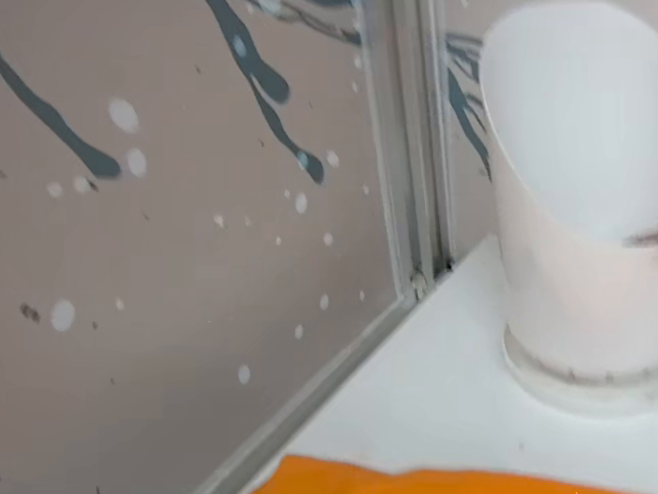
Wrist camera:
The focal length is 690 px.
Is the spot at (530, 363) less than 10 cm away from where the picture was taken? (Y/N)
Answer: N.
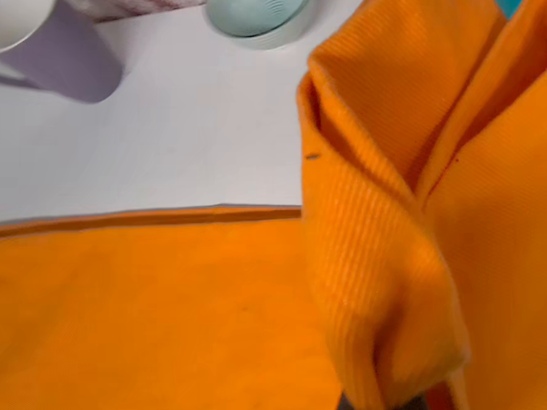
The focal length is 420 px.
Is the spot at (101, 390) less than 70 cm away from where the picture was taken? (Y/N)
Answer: Y.
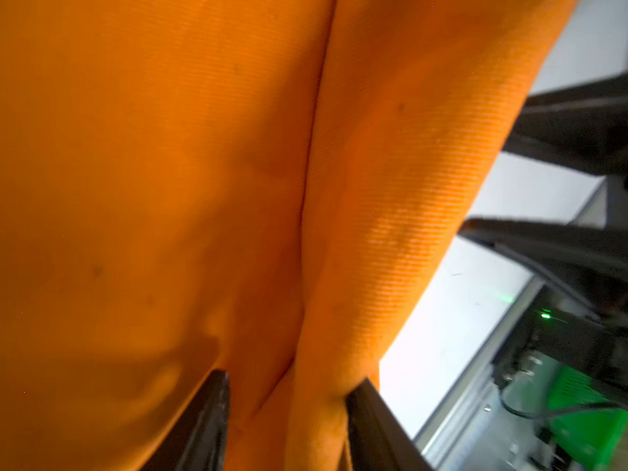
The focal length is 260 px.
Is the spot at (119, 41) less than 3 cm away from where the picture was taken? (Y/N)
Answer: N.
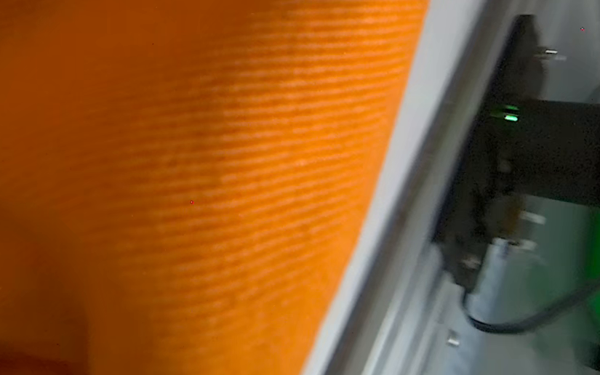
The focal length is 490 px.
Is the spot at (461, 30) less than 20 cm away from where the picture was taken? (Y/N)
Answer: N.
